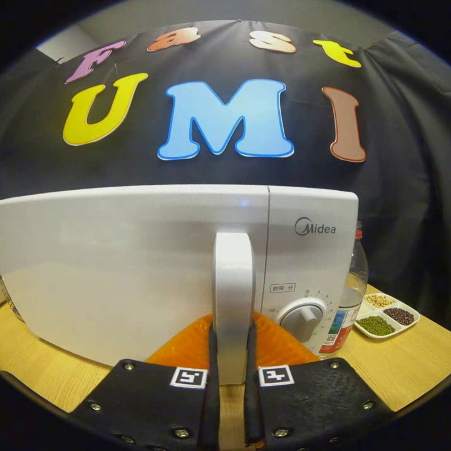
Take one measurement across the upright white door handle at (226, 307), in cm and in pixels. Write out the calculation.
Real size ≈ 2.2 cm
Edge pixels: (212, 307), (252, 307)
Size in pixels = 252 − 212 = 40 px
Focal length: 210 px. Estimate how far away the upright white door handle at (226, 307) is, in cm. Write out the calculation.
Distance from the camera = focal length × real size / size in pixels = 210 × 2.2 / 40 = 11.6 cm
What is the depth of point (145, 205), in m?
0.125
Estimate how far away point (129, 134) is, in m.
0.461
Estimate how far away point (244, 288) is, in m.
0.106
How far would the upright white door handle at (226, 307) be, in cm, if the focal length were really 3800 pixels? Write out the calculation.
Distance from the camera = focal length × real size / size in pixels = 3800 × 2.2 / 40 = 209.0 cm
